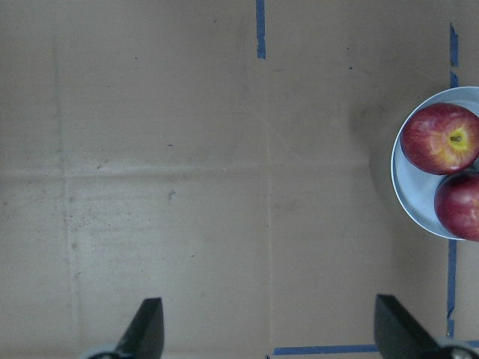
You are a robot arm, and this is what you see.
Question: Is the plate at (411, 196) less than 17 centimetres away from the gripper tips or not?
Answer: no

